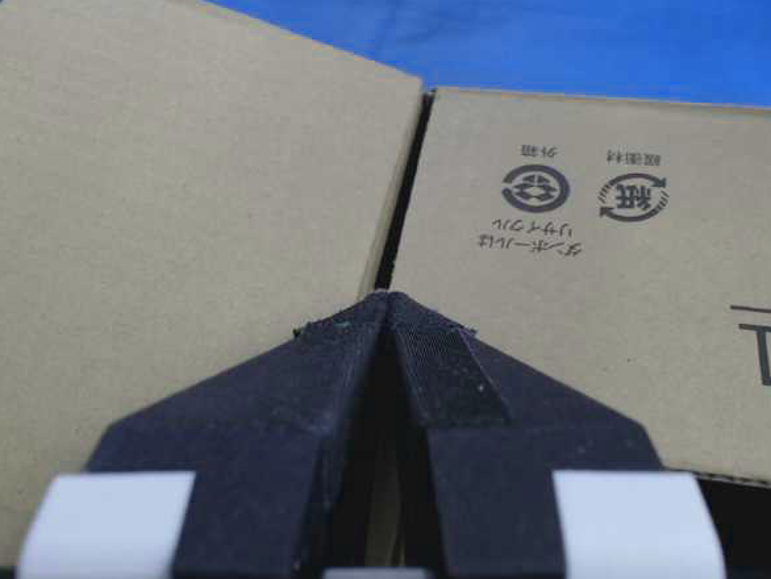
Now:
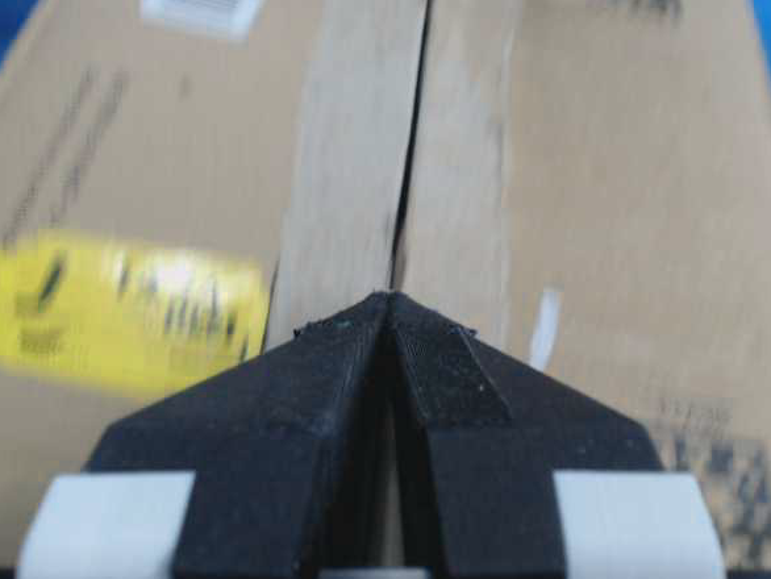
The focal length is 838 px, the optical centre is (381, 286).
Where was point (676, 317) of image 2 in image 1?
out of view
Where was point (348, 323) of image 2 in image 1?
on the gripper
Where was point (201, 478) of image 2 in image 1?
on the gripper
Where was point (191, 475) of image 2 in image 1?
on the gripper
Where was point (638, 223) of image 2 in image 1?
out of view
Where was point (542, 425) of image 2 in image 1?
on the gripper
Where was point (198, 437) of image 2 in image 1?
on the gripper
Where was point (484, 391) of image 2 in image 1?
on the gripper
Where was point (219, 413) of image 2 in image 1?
on the gripper
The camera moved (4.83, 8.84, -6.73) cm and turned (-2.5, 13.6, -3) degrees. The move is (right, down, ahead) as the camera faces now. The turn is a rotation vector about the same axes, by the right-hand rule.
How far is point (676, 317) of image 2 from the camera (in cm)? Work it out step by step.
Same point in image 1: out of view, so can't triangulate
Depth by eye ≈ 18.3 cm
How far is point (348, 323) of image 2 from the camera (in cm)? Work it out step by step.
Same point in image 1: it moves with the camera, so can't triangulate
Depth by eye ≈ 13.1 cm
